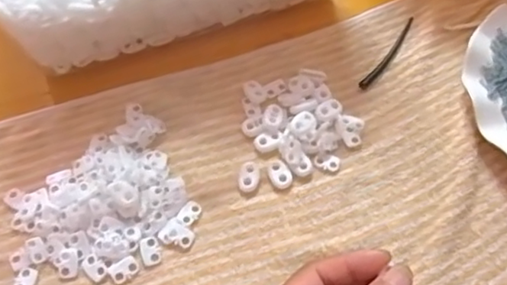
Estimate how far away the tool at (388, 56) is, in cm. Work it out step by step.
Edge pixels: (413, 20), (360, 89)
Actual size parallel to the image plane ~ 7.3 cm
Apparent size = sqrt((413 - 360)**2 + (89 - 20)**2) = 87 px
Focal length ~ 590 px
Distance = focal length * actual size / apparent size = 590 * 7.3 / 87 = 49.5 cm
